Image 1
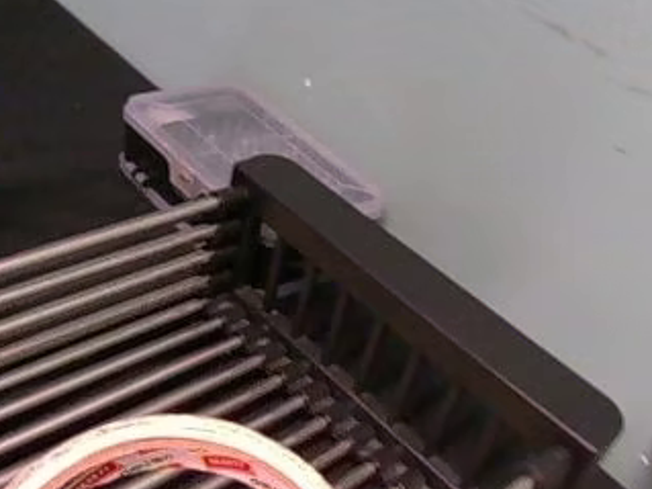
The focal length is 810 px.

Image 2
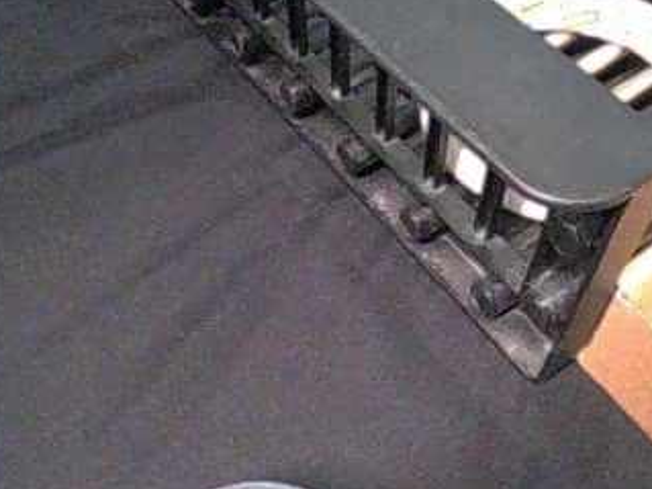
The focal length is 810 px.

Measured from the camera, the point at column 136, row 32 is 313 mm away.
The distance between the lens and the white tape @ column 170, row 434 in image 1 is 189 mm.
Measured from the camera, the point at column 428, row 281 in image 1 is 346 mm away.
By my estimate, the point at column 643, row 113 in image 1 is 352 mm from the camera.
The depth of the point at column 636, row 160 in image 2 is 148 mm.
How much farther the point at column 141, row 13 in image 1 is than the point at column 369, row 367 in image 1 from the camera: 286 mm.
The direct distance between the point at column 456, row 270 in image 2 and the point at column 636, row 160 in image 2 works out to 91 mm.
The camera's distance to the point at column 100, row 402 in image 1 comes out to 354 mm.
